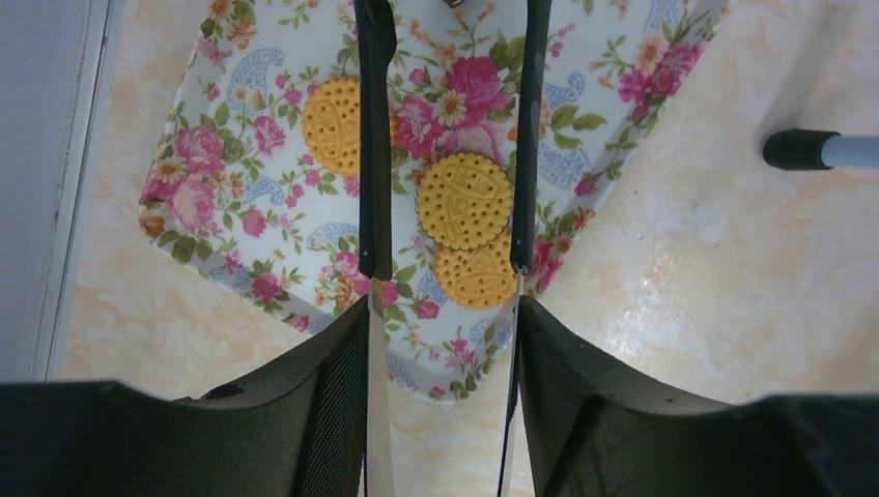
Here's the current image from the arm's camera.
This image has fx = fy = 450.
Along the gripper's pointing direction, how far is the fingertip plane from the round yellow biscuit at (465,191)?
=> Ignoring sideways offset, the round yellow biscuit at (465,191) is ahead of the fingertips along the approach axis by 84 mm.
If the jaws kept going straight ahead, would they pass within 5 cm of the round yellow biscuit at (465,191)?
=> Yep.
